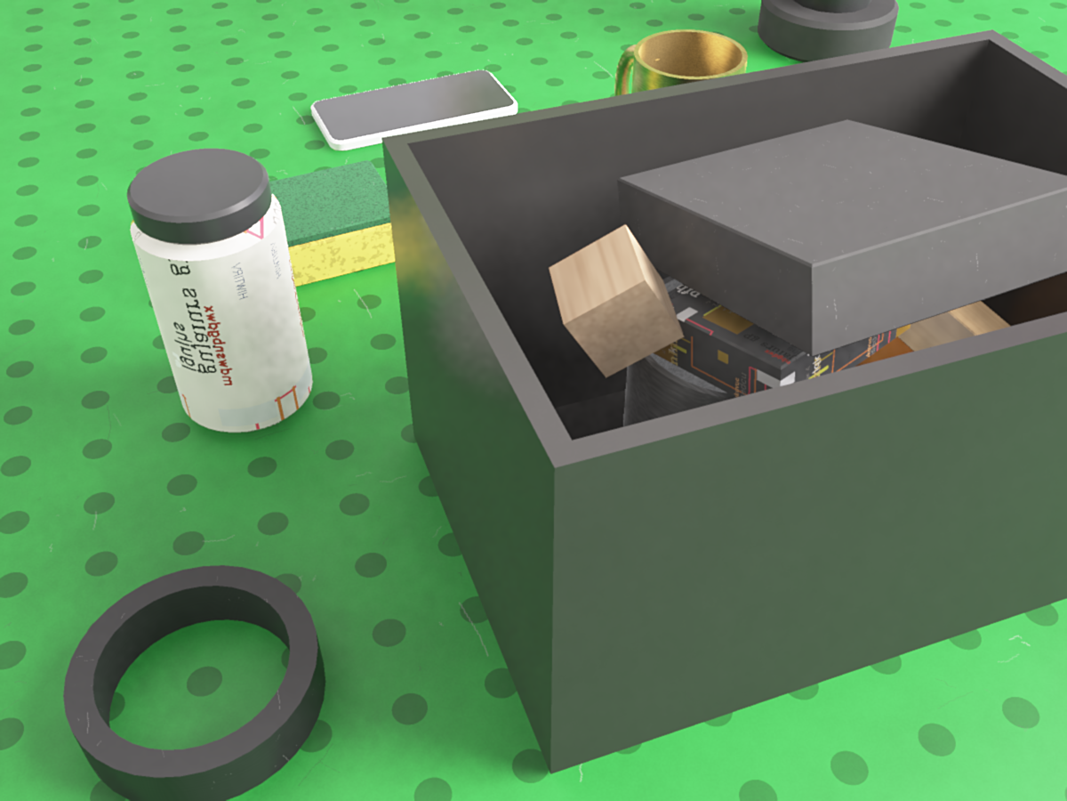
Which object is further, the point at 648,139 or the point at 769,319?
the point at 648,139

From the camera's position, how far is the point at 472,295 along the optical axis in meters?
0.364

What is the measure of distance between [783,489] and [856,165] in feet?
0.508

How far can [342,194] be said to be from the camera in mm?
664

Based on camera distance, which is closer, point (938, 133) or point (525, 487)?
point (525, 487)

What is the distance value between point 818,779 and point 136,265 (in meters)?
0.493

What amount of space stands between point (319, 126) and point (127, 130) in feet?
0.466

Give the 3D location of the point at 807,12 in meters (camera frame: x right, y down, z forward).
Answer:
(0.218, -0.309, 0.863)

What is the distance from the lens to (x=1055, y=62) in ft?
2.864

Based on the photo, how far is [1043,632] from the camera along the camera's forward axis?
467 millimetres

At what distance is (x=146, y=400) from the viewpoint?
1.898 feet

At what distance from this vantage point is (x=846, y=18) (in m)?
0.854

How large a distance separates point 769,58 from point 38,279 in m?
0.578

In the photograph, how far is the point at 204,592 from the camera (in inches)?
18.10

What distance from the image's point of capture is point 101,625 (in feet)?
1.452

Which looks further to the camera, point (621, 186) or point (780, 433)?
point (621, 186)

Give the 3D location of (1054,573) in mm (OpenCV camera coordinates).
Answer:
(221, 73, 460)
